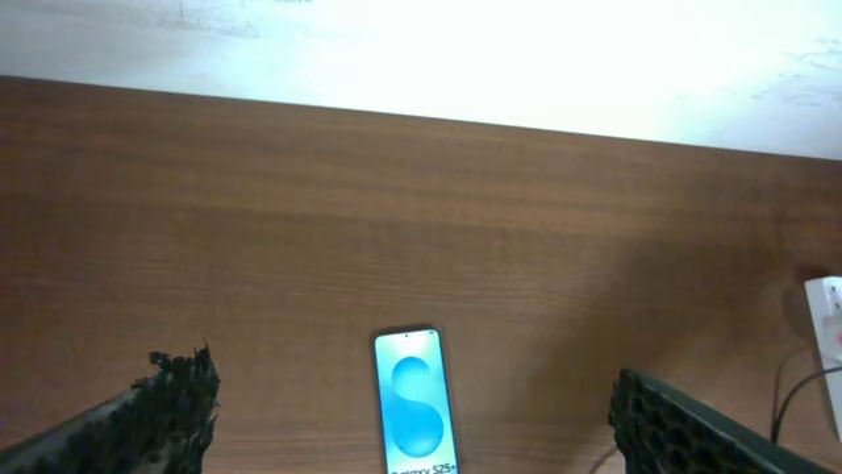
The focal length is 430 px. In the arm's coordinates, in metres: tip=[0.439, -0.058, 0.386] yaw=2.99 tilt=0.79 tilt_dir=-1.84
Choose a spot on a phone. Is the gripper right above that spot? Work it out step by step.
Phone: pixel (419, 443)
Going straight down, the gripper lands at: (373, 383)
Offset right in the image ~ 0.050 m
Offset up in the image ~ -0.058 m
Image right, in the arm's axes = (cos(yaw), sin(yaw)) = (cos(2.99), sin(2.99)) = (-0.989, 0.151)
Image up, in the arm's axes = (-sin(yaw), cos(yaw)) = (-0.151, -0.989)
Move = offset right * image right + offset up * image up = 0.050 * (-0.989, 0.151) + (-0.058) * (-0.151, -0.989) = (-0.041, 0.065) m
Target = tip + move = (0.439, -0.058) + (-0.041, 0.065) = (0.398, 0.007) m
Length of the move = sqrt((-0.041)**2 + 0.065**2) = 0.077 m
Lined up (within 0.02 m)? 0.077 >= 0.02, so no
